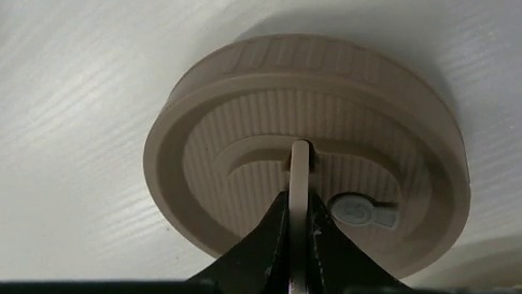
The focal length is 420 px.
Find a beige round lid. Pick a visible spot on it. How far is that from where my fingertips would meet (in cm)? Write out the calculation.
Where the fingertips would meet: pixel (298, 196), depth ≈ 14.9 cm
Beige round lid: pixel (384, 136), depth ≈ 13.0 cm
Ahead = object depth - fingertip depth = 13.0 - 14.9 = -1.9 cm
Right of the fingertips ≈ 2.7 cm
Down from the fingertips ≈ -2.1 cm
Straight-line distance = sqrt(ahead^2 + right^2 + down^2) = sqrt((-1.9)^2 + 2.7^2 + (-2.1)^2) = 3.9 cm
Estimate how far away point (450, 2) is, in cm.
12.9
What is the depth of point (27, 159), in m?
0.207
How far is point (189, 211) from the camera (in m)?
0.165
